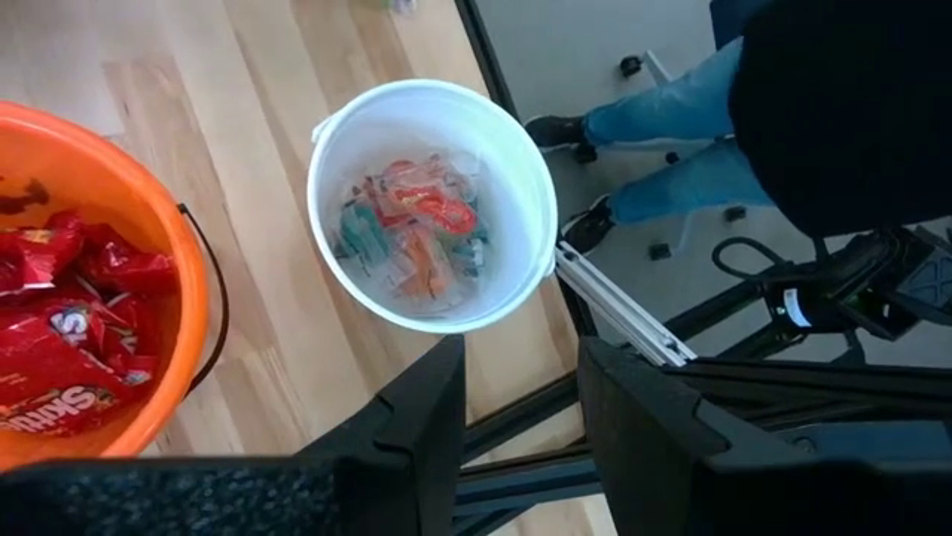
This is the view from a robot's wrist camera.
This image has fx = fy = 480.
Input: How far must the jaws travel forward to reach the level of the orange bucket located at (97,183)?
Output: 12.8 cm ahead.
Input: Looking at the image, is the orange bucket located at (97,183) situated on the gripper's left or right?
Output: My answer: left.
